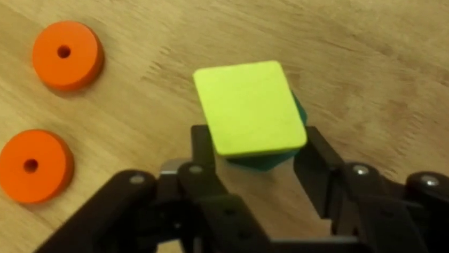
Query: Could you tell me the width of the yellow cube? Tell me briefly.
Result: Measured across, the yellow cube comes to 3.5 centimeters.
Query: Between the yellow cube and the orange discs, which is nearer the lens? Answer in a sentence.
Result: Of the orange discs and the yellow cube, nearest the camera position is the yellow cube.
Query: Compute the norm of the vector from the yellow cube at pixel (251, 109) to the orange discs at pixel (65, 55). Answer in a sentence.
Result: As the crow flies, the yellow cube to the orange discs is 11.2 centimeters.
